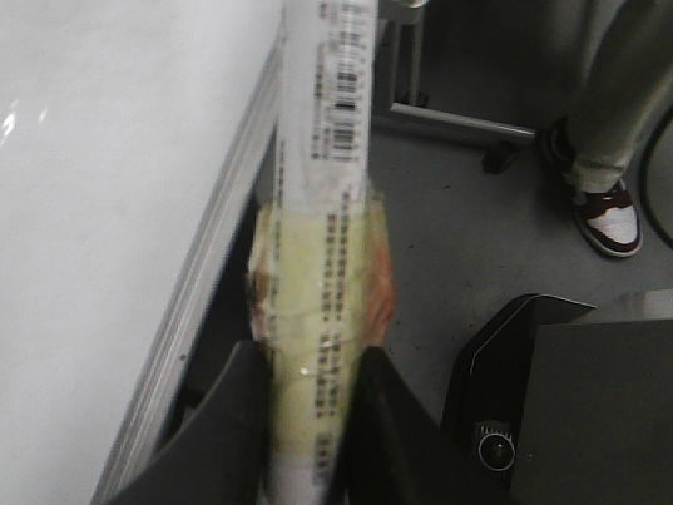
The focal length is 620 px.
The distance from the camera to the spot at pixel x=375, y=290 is 11.4 cm.
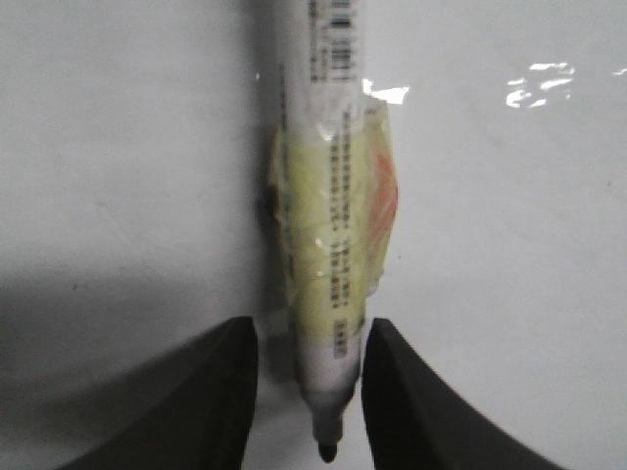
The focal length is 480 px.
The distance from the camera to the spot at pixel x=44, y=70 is 9.5 cm.
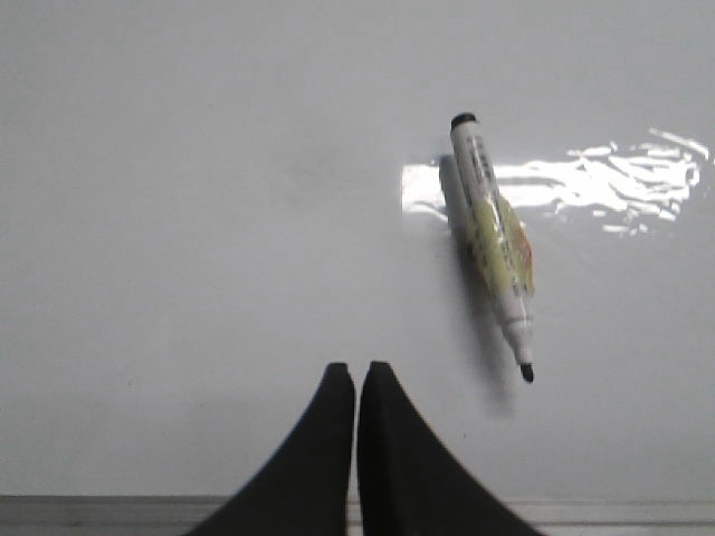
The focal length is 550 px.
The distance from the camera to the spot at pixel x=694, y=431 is 24.8 cm.
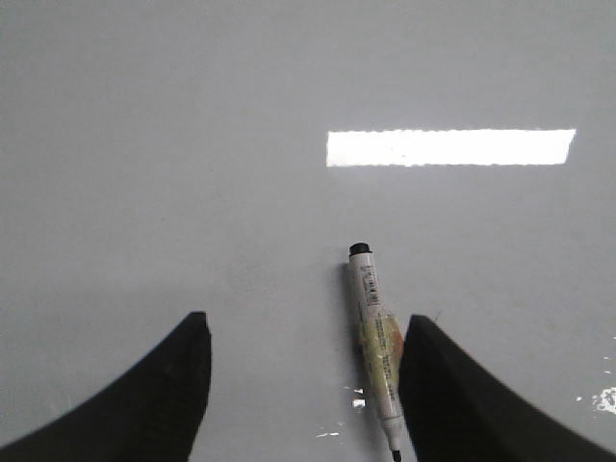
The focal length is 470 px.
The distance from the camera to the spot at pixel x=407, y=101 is 36.9 cm.
